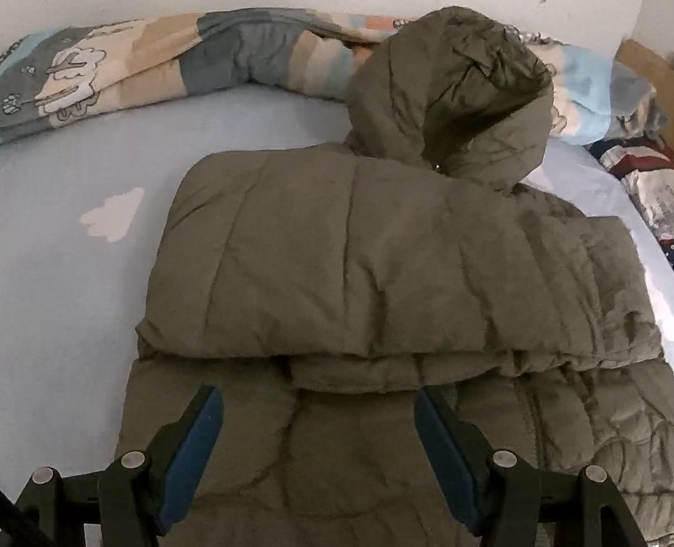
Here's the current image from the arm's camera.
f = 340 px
1. Is the hood at (x=404, y=100) less than 20 centimeters from the camera? (yes/no)
No.
2. What is the Euclidean distance between the spot at (x=461, y=221) and the rolled patchwork-print duvet at (x=146, y=68)? No need to be exact.
52 centimeters.
3. What's the depth of the rolled patchwork-print duvet at (x=146, y=68) in this frame? No need to be exact.
40 centimeters.
4. Calculate the distance from the spot at (x=325, y=479) to the hood at (x=404, y=100). No need to be exact.
35 centimeters.
